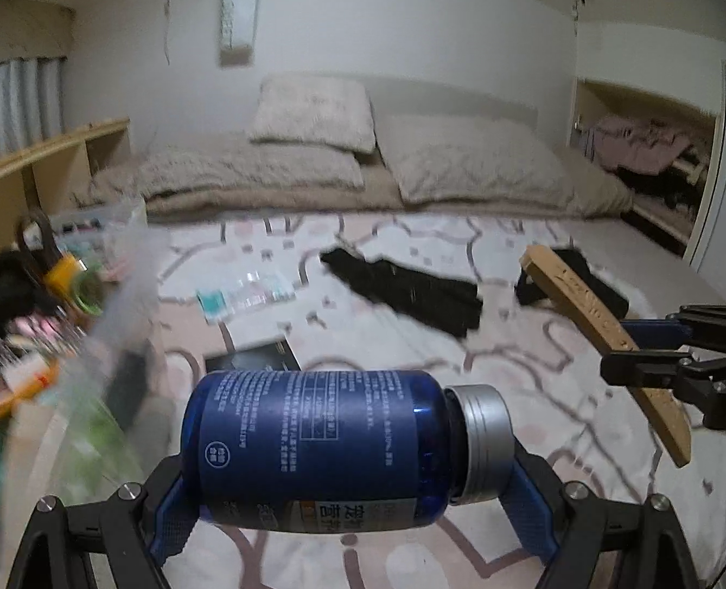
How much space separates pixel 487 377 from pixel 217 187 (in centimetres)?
77.2

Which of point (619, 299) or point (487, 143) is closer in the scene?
point (619, 299)

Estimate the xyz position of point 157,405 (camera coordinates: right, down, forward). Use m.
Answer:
(-0.200, 0.104, 0.267)

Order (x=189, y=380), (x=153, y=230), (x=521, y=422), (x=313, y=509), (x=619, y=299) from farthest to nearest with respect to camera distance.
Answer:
1. (x=619, y=299)
2. (x=189, y=380)
3. (x=521, y=422)
4. (x=153, y=230)
5. (x=313, y=509)

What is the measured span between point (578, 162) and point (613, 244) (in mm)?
508

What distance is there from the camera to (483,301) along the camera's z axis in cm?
55.1

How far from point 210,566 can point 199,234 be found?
70.0 centimetres

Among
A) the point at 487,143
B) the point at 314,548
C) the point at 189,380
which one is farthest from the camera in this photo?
the point at 487,143

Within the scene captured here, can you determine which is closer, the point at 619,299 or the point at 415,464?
the point at 415,464

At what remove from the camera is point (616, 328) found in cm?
13.9

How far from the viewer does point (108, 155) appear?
38.04 inches

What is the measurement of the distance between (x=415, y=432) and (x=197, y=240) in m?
0.74

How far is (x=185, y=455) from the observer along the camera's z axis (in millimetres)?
74

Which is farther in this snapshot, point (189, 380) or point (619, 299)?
point (619, 299)

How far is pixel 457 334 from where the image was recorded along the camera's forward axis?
1.539ft

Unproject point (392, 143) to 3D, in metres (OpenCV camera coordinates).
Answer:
(0.100, -0.500, 1.023)

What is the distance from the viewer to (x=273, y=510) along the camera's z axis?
72mm

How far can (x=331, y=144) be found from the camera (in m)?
0.96

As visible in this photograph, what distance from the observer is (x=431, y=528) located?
232 millimetres

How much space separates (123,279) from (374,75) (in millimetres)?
1253

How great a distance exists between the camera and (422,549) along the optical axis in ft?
0.70

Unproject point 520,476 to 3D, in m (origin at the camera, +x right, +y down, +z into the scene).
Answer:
(0.045, 0.049, 0.075)

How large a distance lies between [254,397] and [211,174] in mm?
867
